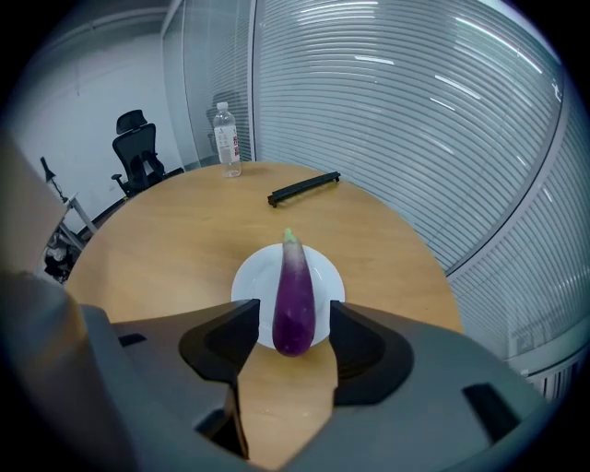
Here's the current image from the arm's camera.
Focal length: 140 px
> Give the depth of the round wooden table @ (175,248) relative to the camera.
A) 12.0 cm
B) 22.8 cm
B) 22.8 cm
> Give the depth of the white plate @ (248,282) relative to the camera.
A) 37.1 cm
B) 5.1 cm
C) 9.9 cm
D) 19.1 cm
D) 19.1 cm
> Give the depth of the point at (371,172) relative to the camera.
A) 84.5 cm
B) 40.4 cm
B) 40.4 cm
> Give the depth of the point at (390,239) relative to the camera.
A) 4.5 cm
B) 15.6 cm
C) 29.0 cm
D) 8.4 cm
C) 29.0 cm
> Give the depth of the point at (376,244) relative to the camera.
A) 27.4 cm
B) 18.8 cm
A) 27.4 cm
